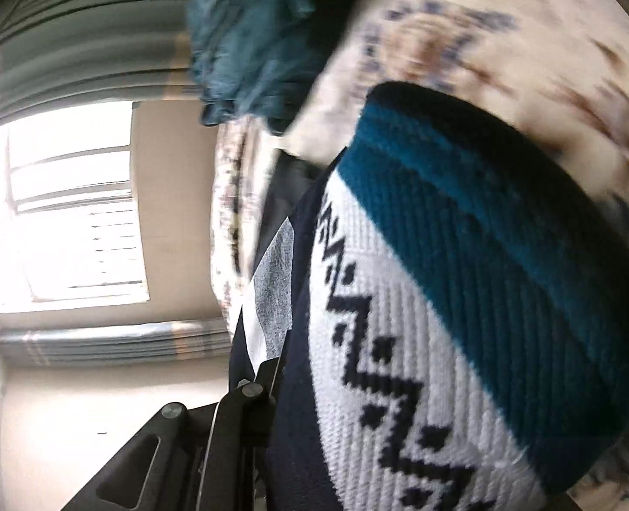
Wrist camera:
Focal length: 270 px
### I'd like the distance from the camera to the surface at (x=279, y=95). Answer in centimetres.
Approximately 46.5 cm.

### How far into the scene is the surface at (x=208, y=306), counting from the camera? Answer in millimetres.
Somewhere near 1871 mm.

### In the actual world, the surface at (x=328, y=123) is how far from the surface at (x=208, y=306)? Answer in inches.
Estimated: 71.8 in.

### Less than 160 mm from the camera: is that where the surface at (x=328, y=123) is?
No.

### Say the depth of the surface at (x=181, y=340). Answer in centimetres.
About 181.6 cm from the camera.

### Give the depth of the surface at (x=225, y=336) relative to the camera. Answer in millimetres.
Depth: 1904 mm.

